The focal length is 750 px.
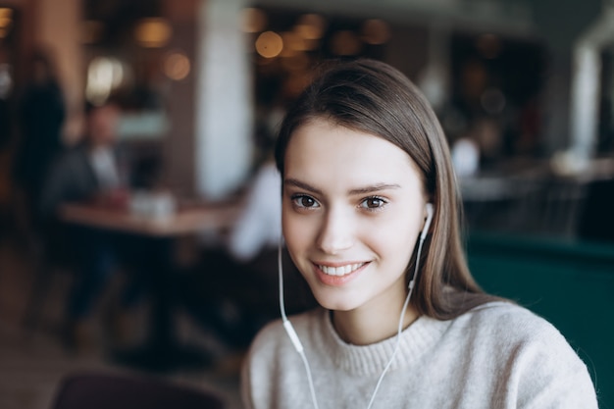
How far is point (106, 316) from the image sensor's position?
5262mm

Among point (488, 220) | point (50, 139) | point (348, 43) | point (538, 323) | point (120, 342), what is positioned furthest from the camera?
point (348, 43)

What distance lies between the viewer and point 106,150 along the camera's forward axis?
5.17m

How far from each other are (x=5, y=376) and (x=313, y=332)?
10.9ft

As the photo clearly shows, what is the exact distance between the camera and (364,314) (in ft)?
4.26

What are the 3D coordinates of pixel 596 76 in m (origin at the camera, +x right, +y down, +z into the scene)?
(3.65, -1.60, 9.49)

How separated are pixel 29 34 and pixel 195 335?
5271mm

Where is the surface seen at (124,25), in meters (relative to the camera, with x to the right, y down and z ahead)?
(-2.99, -2.94, 12.35)

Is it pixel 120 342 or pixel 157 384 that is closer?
pixel 157 384

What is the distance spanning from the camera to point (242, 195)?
5.34 meters

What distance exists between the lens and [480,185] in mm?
7578

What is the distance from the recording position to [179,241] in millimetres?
7273

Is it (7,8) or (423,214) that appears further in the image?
(7,8)

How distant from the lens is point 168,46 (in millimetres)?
7348

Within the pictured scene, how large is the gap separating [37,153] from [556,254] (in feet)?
18.2

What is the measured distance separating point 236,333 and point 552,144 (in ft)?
23.3

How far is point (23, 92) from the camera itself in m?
7.29

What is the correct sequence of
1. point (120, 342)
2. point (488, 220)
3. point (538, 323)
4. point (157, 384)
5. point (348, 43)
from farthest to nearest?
point (348, 43) > point (488, 220) > point (120, 342) > point (157, 384) > point (538, 323)

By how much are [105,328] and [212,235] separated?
0.94 m

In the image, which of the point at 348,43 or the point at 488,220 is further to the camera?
the point at 348,43

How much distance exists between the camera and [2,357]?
4.51 metres

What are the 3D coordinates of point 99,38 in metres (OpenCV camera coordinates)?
(-3.64, -2.91, 13.23)

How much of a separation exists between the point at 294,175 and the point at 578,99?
9.77 m
